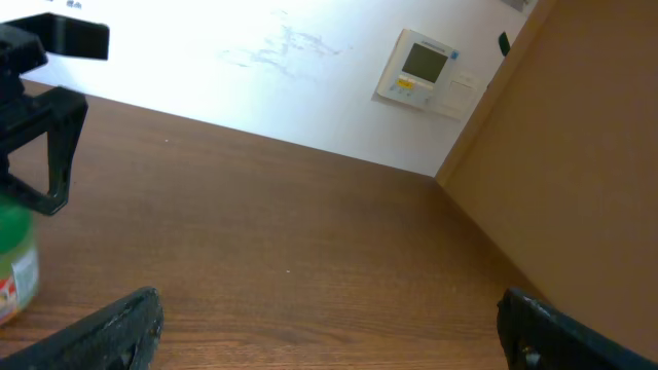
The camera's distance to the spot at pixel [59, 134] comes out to 17.8cm.
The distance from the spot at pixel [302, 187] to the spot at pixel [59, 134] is 36.0cm.
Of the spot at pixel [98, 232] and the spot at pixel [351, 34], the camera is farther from the spot at pixel [351, 34].
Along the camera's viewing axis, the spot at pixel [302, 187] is 52.0cm out.
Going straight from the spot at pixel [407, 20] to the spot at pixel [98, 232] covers 55.9cm.
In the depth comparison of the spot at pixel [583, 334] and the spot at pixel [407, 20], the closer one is the spot at pixel [583, 334].
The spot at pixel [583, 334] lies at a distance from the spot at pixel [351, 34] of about 58.2cm.
